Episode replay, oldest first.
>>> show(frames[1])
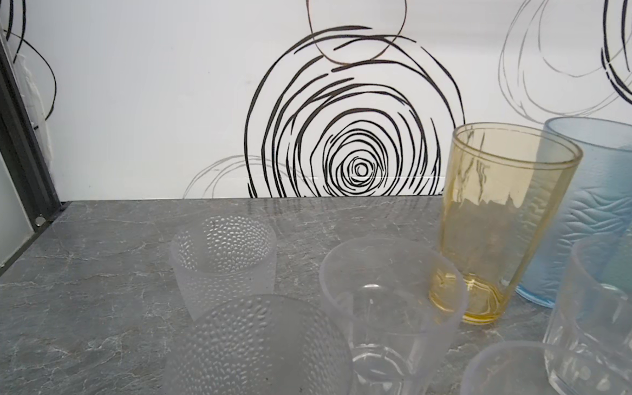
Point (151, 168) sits 20.0 inches from the camera.
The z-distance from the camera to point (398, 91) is 19.9 inches.
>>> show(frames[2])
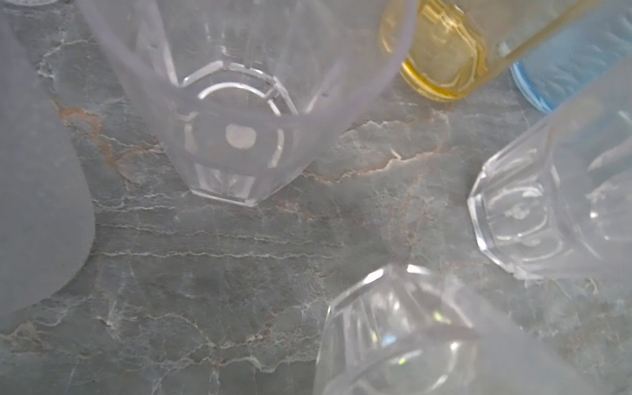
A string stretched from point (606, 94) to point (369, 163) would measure 3.8 inches.
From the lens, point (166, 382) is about 5.4 inches away.
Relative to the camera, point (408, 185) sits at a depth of 7.6 inches.
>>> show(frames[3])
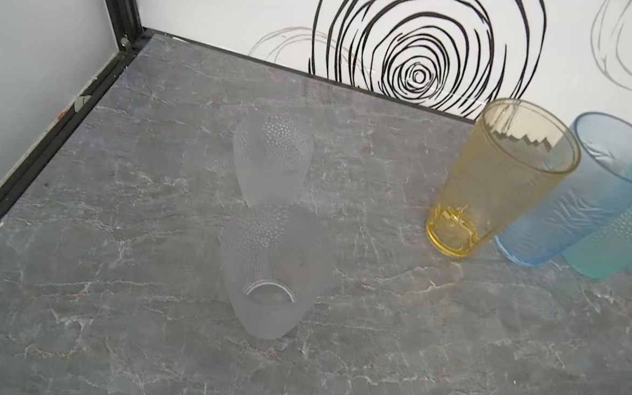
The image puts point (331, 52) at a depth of 22.0 inches.
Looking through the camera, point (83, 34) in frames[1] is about 17.7 inches away.
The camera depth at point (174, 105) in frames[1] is 19.2 inches.
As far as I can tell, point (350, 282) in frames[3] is 13.9 inches from the camera.
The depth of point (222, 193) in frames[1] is 20.8 inches.
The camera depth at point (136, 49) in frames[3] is 21.1 inches.
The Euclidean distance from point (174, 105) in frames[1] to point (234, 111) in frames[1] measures 3.0 inches.
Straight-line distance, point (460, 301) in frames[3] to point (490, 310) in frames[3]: 1.2 inches.
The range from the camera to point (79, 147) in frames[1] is 19.4 inches.
